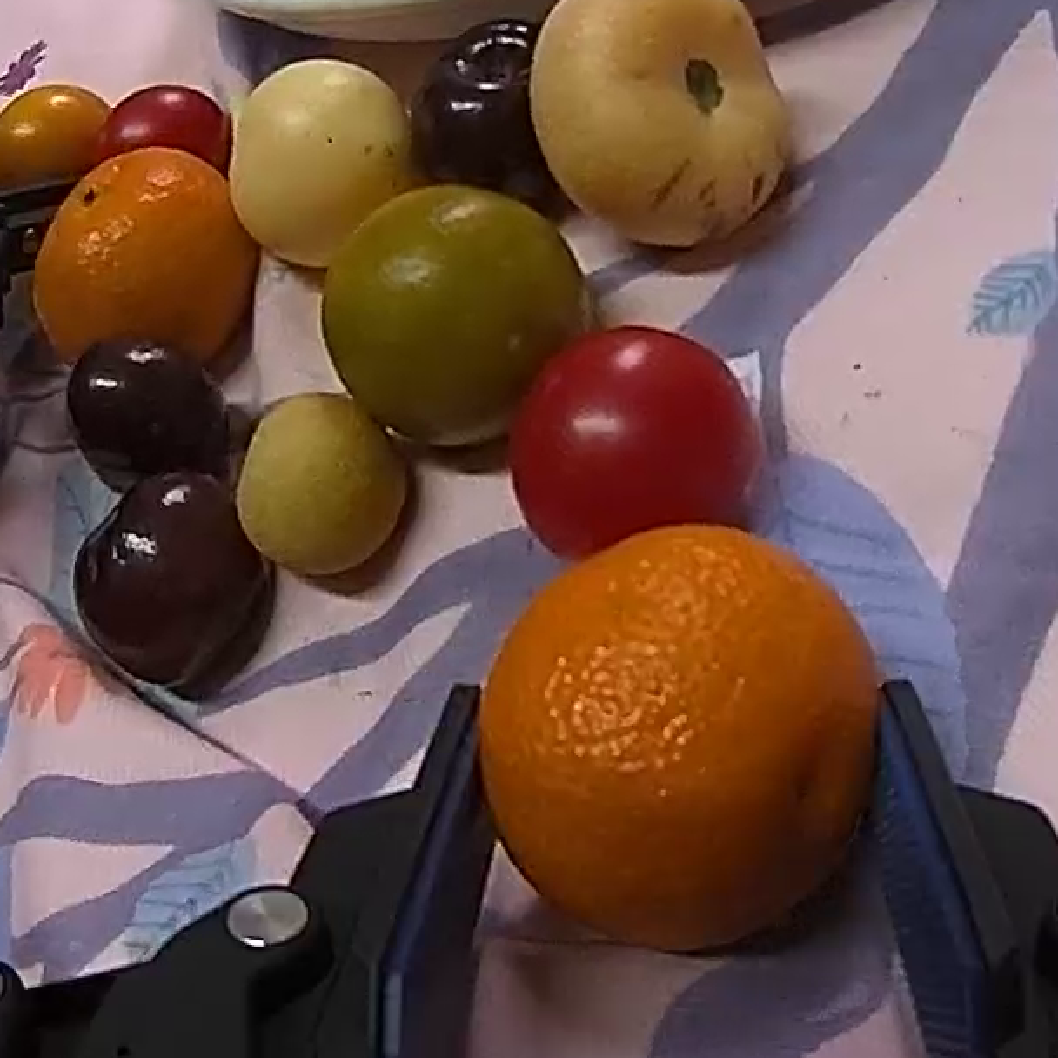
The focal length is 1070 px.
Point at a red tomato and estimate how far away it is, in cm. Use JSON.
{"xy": [630, 432], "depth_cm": 13.2}
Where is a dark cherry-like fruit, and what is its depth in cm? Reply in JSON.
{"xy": [176, 597], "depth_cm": 14.5}
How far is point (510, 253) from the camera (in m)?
0.146
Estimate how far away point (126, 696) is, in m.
0.150
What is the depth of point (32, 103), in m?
0.213
